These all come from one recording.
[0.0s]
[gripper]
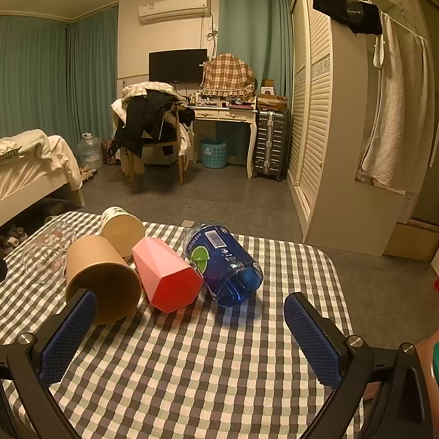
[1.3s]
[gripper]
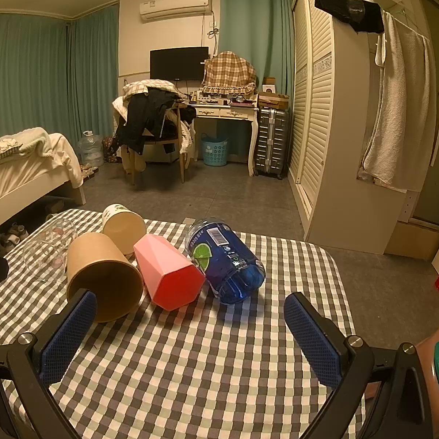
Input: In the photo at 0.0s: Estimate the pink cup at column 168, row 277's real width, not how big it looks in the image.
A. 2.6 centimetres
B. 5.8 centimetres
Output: B
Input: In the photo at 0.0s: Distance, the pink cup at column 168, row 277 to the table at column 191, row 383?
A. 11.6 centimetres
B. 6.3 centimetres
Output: A
